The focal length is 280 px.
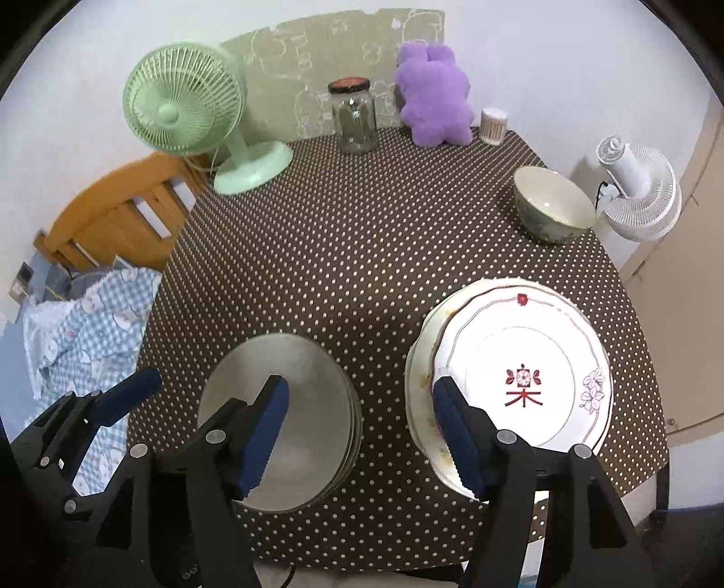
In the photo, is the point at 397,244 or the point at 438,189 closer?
the point at 397,244

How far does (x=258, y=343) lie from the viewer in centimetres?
19.5

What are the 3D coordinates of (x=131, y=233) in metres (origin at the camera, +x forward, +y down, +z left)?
(0.637, -0.237, 0.718)

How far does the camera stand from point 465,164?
0.409m

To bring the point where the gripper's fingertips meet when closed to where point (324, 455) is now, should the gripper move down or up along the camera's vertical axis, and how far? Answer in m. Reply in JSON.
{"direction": "down", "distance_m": 0.047}

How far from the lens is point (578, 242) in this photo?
0.305 meters

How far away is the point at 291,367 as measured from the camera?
178 mm

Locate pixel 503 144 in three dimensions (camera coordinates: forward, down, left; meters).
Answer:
(0.444, -0.339, -0.297)

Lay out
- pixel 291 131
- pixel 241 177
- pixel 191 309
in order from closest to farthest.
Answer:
pixel 191 309 → pixel 241 177 → pixel 291 131

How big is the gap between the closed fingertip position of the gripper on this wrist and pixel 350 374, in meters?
0.136

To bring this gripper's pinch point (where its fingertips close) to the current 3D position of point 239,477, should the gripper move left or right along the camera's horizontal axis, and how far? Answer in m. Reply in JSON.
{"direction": "left", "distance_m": 0.035}

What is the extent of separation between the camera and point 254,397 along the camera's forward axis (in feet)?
0.577

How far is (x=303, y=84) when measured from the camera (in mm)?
412

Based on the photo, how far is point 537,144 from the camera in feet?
1.677

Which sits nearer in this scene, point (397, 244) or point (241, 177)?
point (397, 244)

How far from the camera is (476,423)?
0.265 feet

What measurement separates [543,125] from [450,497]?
2.512ft

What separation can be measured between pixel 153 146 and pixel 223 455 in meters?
0.494

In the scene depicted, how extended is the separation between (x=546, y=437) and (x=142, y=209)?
980 millimetres

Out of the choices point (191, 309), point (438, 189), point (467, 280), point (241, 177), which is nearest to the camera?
point (467, 280)

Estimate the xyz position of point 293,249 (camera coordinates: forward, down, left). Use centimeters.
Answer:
(35.2, -7.8, 8.7)

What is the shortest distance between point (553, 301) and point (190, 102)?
492mm

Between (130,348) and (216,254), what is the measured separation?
0.460m

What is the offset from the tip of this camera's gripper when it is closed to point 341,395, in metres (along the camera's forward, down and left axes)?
(0.030, 0.014, 0.012)

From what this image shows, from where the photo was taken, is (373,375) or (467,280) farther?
(467,280)

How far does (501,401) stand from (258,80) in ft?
2.123

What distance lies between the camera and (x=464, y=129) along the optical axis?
15.91 inches
